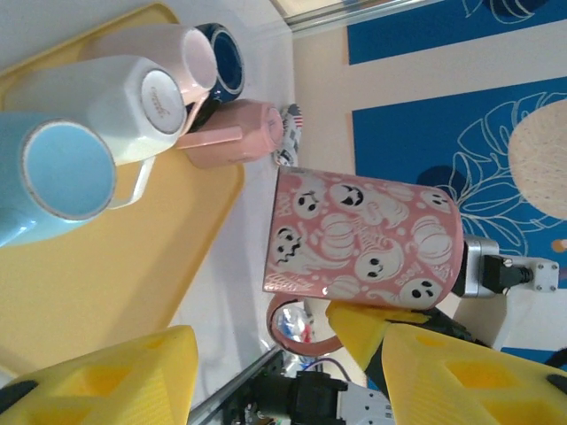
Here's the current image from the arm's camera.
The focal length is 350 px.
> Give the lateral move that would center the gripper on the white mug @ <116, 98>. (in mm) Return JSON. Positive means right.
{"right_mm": -110}
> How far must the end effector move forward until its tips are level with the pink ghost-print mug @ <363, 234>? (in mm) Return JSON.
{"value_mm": 104}
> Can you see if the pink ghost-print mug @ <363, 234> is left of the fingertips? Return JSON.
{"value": false}
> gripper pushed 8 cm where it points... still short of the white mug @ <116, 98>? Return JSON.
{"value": true}
